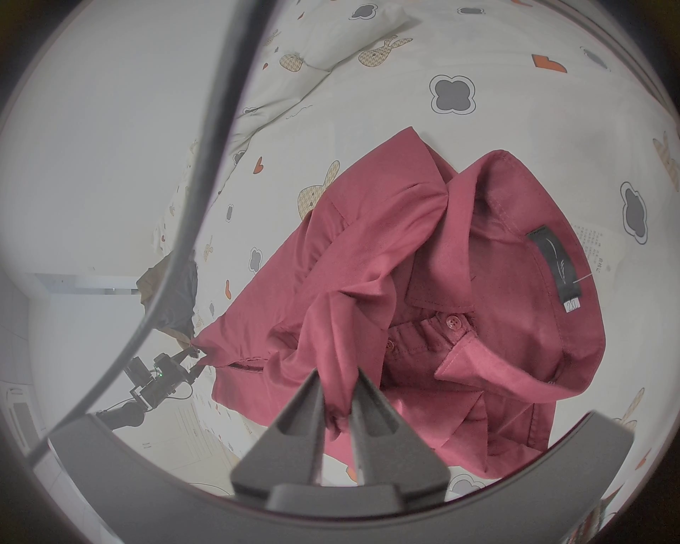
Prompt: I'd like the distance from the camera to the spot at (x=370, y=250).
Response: ~12.9 cm

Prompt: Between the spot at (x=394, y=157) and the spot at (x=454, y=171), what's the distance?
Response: ~4.9 cm

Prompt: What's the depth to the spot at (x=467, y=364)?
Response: ~9.5 cm

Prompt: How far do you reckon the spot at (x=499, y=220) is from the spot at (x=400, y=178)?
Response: ~7.5 cm

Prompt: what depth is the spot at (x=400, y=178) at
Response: ~11.9 cm

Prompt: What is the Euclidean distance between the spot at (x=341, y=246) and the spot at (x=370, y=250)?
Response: ~2.5 cm

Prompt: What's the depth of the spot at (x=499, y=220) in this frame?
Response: ~9.6 cm

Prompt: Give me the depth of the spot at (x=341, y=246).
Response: ~14.3 cm

